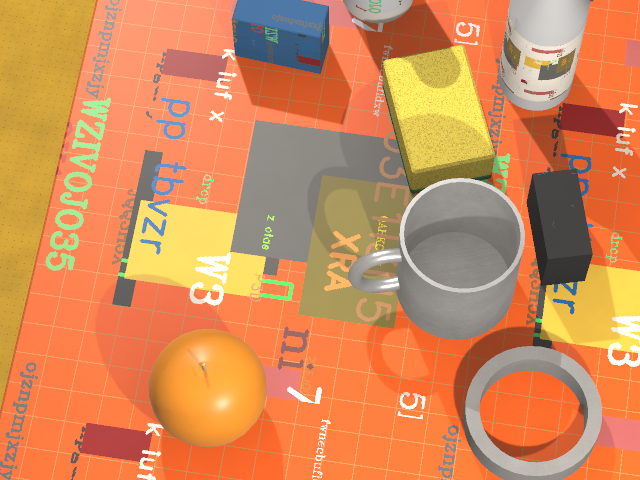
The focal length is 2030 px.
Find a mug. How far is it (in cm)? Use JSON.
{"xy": [455, 254], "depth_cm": 148.8}
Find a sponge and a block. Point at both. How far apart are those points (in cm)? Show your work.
Sponge: at (437, 117), depth ≈ 149.4 cm
Block: at (559, 227), depth ≈ 144.5 cm
Difference in the image plane ≈ 11.7 cm
Depth difference = 149.4 − 144.5 = 4.9 cm
Straight-line distance = √(difference in the image plane² + depth difference²) = √(11.7² + 4.9²) = 12.7 cm
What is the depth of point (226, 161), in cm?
152.4
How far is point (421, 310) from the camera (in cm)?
143.7
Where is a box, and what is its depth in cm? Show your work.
Location: (282, 32)
Opposite edges: (232, 20), (328, 40)
Size in the image = √((328 − 232)² + (40 − 20)²) = 98 px
True size ≈ 7.6 cm
Distance = focal length × true size ÷ size in the image = 2030 × 7.6 ÷ 98 = 157.4 cm
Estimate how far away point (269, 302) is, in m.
1.478
